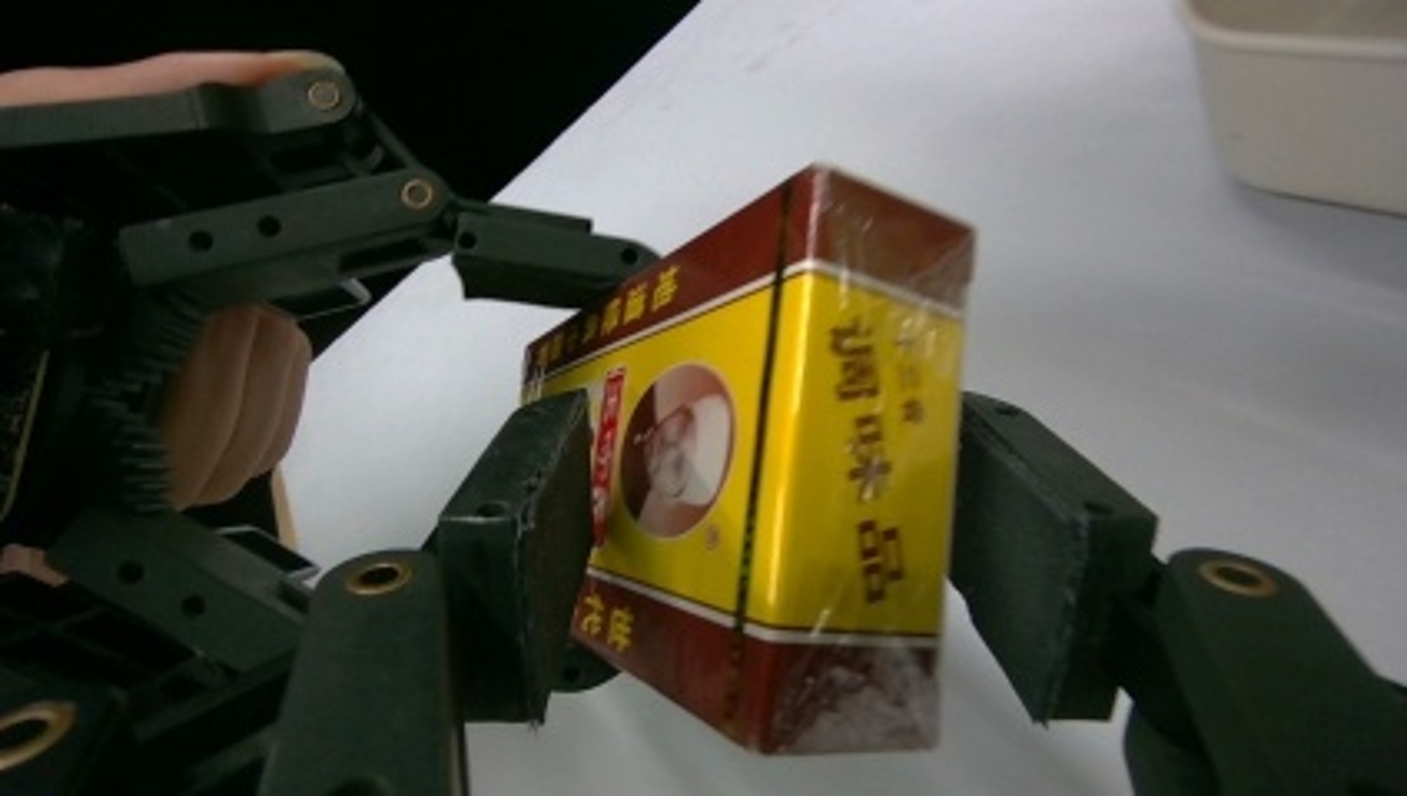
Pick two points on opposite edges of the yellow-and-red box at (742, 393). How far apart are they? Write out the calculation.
True size ≈ 5.5 cm
Endpoints: (717, 728), (757, 202)
Size in the image = √((757 − 717)² + (728 − 202)²) = 528 px
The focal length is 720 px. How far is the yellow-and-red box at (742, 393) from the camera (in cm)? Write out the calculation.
Distance from the camera = focal length × true size ÷ size in the image = 720 × 5.5 ÷ 528 = 7.5 cm
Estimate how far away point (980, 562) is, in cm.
7.9
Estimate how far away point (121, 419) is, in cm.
11.0
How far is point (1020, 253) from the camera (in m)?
0.206
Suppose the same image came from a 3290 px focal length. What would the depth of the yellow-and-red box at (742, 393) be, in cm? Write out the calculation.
Distance from the camera = focal length × true size ÷ size in the image = 3290 × 5.5 ÷ 528 = 34.3 cm
